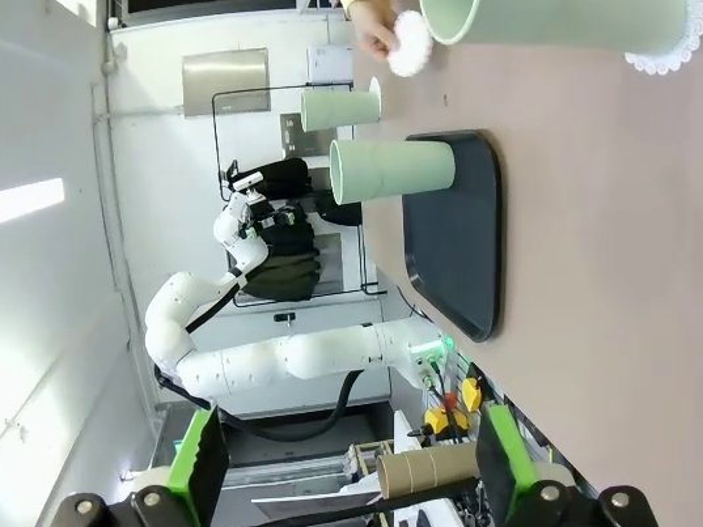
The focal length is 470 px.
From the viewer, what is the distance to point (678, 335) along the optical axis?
0.274m

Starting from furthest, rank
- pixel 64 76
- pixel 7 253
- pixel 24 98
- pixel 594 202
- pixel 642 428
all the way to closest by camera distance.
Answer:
pixel 64 76 → pixel 24 98 → pixel 7 253 → pixel 594 202 → pixel 642 428

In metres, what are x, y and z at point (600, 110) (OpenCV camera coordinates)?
(0.198, -0.124, 0.331)

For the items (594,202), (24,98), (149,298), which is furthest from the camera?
(149,298)

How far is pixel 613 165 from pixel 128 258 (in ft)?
14.438

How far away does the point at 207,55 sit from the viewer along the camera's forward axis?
3.836 meters

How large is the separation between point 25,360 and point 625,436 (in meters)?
2.678

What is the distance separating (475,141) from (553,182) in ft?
0.526

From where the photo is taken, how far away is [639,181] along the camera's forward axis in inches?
11.88

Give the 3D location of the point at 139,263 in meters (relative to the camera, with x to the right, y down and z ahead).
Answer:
(-1.969, -0.016, 4.136)

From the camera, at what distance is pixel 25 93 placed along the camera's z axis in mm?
2183

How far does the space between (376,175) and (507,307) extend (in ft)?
0.749

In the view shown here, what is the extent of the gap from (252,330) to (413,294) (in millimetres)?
3770

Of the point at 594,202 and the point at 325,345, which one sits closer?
the point at 594,202

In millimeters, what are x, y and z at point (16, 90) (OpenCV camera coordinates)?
(-1848, -994, 2064)

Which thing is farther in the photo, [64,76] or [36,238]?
[64,76]

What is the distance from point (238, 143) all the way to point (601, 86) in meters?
4.078

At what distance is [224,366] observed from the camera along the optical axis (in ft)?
3.373

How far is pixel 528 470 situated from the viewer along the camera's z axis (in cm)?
11.1

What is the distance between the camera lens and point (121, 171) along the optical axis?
153.37 inches

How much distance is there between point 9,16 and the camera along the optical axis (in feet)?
6.085

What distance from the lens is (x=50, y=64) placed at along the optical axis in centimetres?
248.5

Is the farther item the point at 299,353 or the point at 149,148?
the point at 149,148
